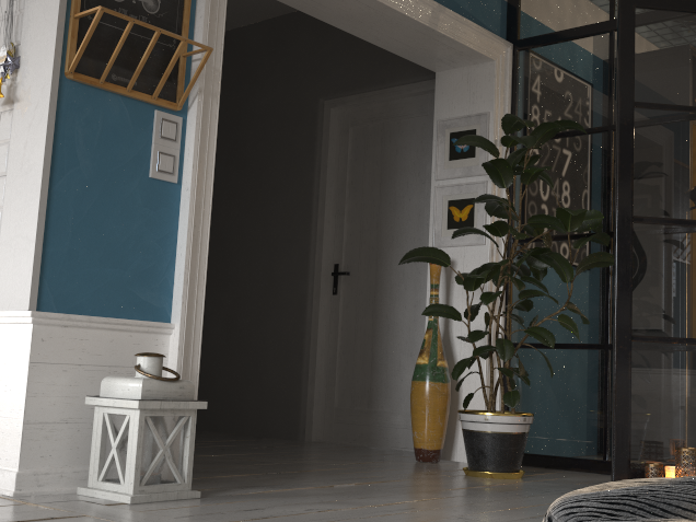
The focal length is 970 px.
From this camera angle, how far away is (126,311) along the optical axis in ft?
11.6

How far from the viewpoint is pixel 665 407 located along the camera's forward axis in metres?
4.35

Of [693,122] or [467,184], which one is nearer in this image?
[693,122]

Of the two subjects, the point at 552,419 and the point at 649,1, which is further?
the point at 552,419

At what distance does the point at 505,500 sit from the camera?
357 cm

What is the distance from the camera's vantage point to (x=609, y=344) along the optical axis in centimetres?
487

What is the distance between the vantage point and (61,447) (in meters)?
3.33

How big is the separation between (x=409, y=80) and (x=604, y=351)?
2.23 m

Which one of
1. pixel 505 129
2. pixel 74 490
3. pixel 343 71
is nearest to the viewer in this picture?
pixel 74 490

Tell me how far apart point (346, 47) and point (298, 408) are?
2.44 m

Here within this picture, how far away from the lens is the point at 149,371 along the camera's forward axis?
3314 millimetres

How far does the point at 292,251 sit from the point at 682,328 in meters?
2.98

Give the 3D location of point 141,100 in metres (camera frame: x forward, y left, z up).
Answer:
(3.62, 0.76, 0.59)

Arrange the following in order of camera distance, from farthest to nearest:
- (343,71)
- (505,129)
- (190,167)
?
1. (343,71)
2. (505,129)
3. (190,167)

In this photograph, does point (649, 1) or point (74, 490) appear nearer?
point (74, 490)

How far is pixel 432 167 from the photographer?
560 cm

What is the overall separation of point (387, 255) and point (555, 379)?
1.58 metres

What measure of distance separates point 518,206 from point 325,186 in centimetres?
166

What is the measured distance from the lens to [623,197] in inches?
175

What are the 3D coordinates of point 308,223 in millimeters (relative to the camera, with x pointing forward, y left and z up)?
(6580, 268, 253)

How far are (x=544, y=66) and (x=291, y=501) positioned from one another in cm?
307

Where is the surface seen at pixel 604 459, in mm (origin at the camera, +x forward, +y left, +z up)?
(4818, -1289, -995)

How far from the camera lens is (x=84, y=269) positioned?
135 inches
